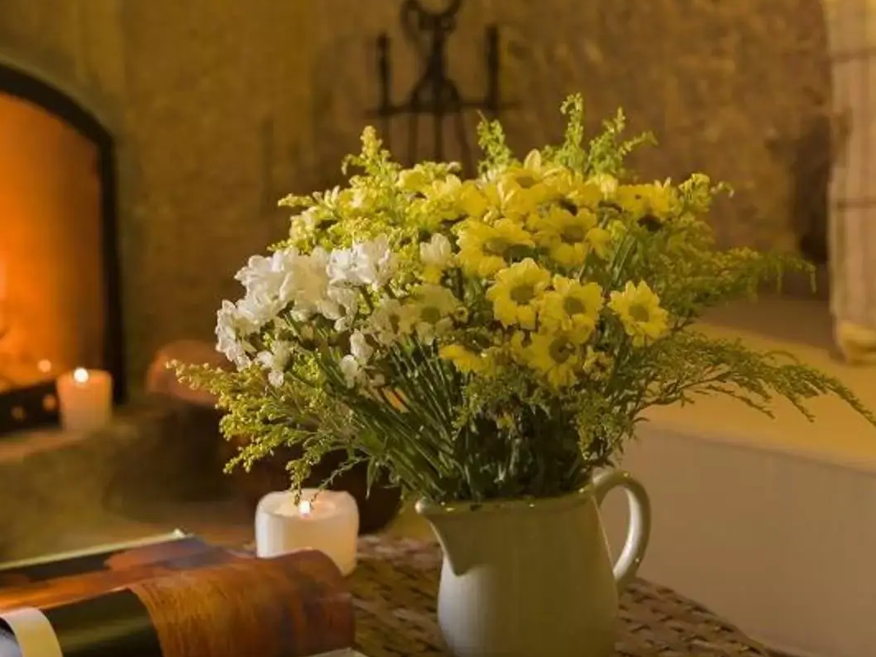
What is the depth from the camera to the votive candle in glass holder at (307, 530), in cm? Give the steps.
Opposite edges: (254, 532), (359, 532)
True span across the view: about 8.2 cm
Apparent span = 359 - 254 = 105 px
Focal length: about 1840 px
Depth = focal length * true span / apparent span = 1840 * 8.2 / 105 = 143.7 cm
